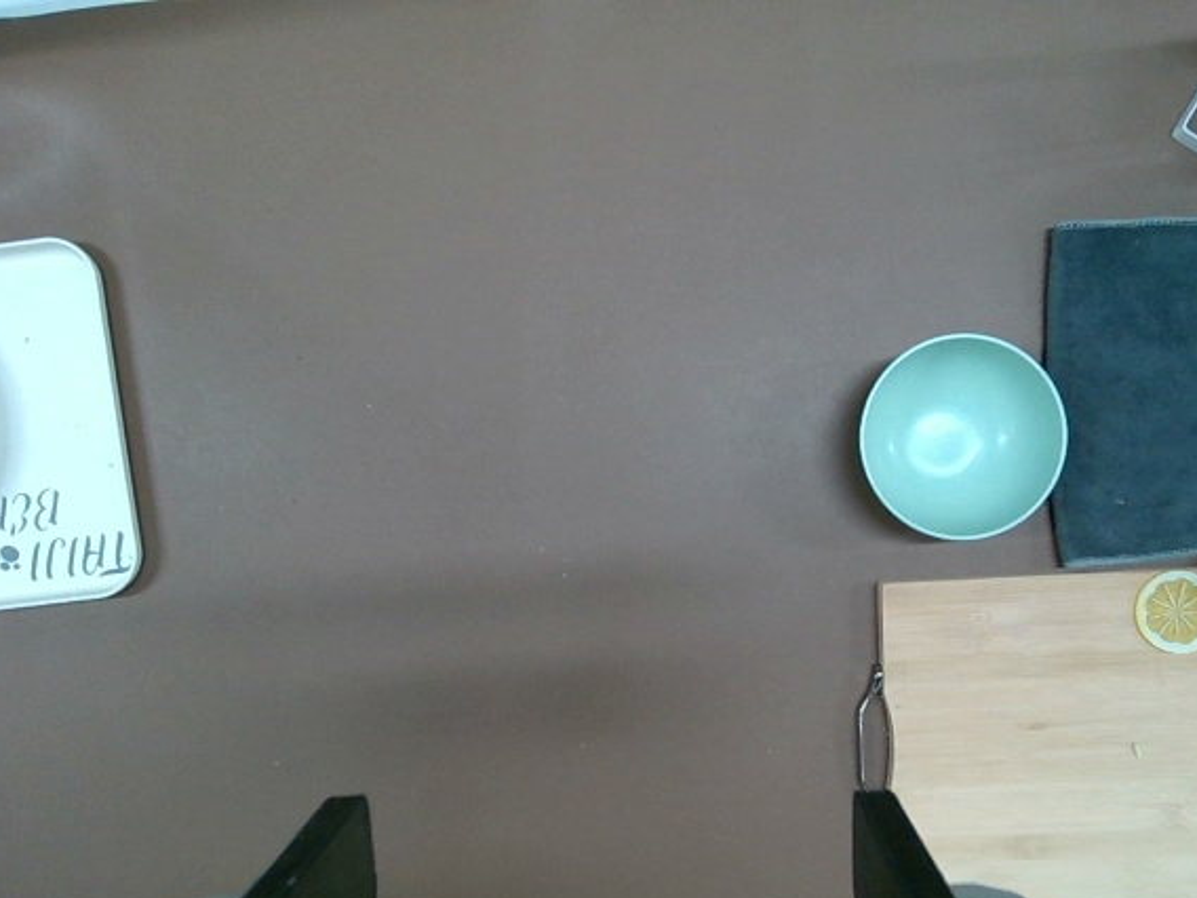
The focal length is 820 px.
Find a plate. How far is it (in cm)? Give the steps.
Pixel: (62, 494)
Edge pixels: (65, 241), (65, 601)
Span in the image = 601 − 241 = 360 px
Real span ≈ 26.4 cm
Distance from the camera = focal length × real span ÷ span in the image = 820 × 26.4 ÷ 360 = 60.1 cm
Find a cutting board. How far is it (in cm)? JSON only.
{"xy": [1065, 770], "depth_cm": 56.7}
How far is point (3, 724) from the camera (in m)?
0.608
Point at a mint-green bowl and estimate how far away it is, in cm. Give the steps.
Pixel: (962, 420)
Edge pixels: (860, 436), (1067, 436)
Span in the image = 1067 − 860 = 207 px
Real span ≈ 13.1 cm
Distance from the camera = focal length × real span ÷ span in the image = 820 × 13.1 ÷ 207 = 51.9 cm
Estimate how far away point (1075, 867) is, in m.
0.567
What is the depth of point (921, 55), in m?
0.565
